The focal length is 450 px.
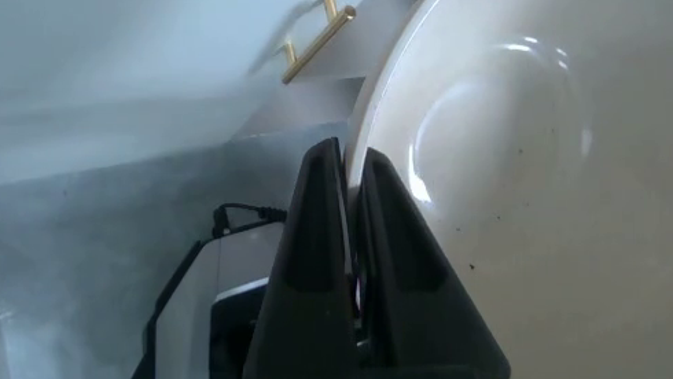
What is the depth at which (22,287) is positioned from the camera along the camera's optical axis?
76.6 cm

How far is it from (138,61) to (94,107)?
4.43 inches

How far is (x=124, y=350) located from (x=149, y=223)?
25.2 cm

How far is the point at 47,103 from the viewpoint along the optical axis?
35.8cm

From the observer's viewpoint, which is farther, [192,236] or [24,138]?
[192,236]

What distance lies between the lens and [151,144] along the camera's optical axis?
65.3cm

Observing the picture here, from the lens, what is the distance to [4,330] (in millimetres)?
749

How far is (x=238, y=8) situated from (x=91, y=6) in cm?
9.2

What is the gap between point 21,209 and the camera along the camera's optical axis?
768mm

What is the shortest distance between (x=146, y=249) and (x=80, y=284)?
13.2 cm

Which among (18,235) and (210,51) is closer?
(210,51)

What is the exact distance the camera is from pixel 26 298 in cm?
76.9

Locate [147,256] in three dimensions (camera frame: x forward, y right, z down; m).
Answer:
(0.876, -0.378, 0.133)

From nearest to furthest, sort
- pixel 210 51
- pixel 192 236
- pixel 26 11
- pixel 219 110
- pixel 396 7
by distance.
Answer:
1. pixel 26 11
2. pixel 210 51
3. pixel 219 110
4. pixel 396 7
5. pixel 192 236

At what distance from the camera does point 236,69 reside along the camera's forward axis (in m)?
0.42

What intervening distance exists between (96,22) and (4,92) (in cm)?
12.1

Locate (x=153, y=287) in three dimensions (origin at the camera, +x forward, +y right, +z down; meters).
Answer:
(0.879, -0.368, 0.196)

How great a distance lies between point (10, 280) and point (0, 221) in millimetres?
106

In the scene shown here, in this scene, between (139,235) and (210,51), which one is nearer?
(210,51)

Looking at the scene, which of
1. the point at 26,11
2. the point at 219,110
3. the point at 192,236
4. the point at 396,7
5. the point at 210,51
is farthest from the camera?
the point at 192,236

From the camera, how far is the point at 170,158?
892mm

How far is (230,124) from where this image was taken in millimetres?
651

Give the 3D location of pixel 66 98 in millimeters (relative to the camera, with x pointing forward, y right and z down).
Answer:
(362, -229, -77)
